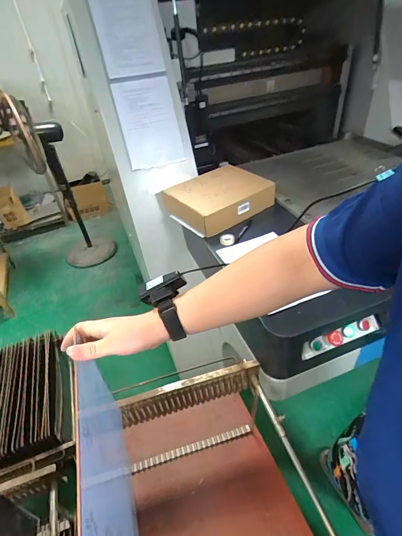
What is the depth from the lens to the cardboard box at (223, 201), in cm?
112.9
